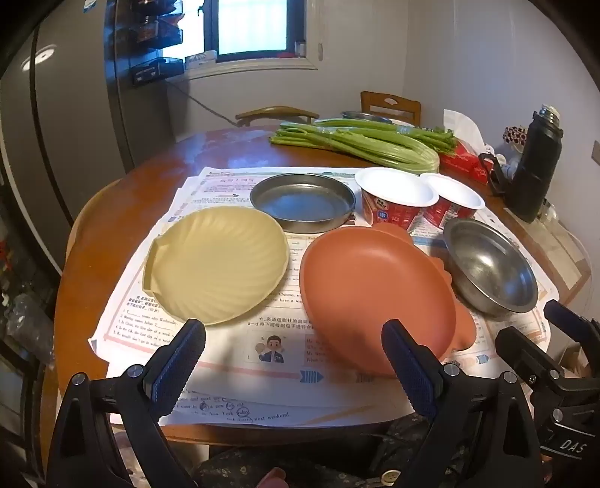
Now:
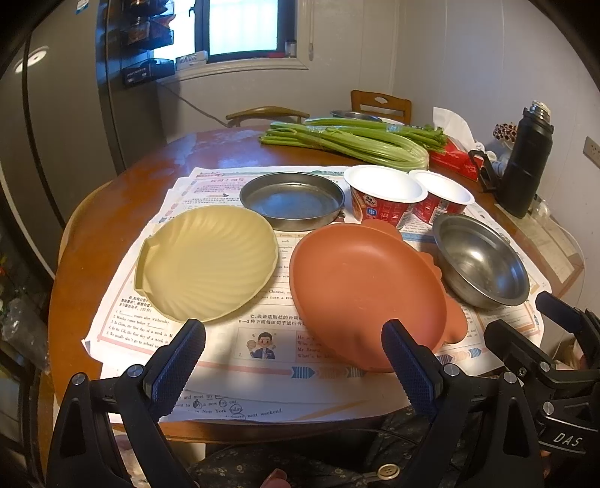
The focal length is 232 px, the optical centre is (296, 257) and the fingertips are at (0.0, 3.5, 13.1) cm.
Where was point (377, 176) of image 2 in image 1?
[388, 179]
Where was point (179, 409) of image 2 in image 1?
[186, 411]
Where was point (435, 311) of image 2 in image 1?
[444, 317]
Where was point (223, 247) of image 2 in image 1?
[233, 248]
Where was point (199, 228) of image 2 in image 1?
[209, 228]
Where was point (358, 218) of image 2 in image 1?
[369, 221]
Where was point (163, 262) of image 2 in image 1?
[172, 262]
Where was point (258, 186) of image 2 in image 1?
[269, 186]
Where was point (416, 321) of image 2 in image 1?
[425, 326]
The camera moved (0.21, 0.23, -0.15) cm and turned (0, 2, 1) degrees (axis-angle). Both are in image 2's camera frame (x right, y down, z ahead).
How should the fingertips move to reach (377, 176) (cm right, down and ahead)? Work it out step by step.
Same point in image 1: (388, 179)
Lens distortion: too large to triangulate
Depth ≈ 29.6 cm
Right of the camera ≈ 11.3 cm
Down from the camera ≈ -11.3 cm
From the fingertips = (right, down, depth) − fingertips = (11.3, -11.3, 29.6) − (0.0, 3.5, 13.1) = (11.3, -14.8, 16.5) cm
Between the fingers? no
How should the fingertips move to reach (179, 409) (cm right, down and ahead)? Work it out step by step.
Same point in image 1: (186, 411)
Lens distortion: too large to triangulate
Depth ≈ 12.2 cm
Right of the camera ≈ -8.2 cm
Down from the camera ≈ 10.8 cm
From the fingertips = (right, down, depth) − fingertips = (-8.2, 10.8, 12.2) − (0.0, 3.5, 13.1) = (-8.2, 7.3, -0.9) cm
Between the fingers? no
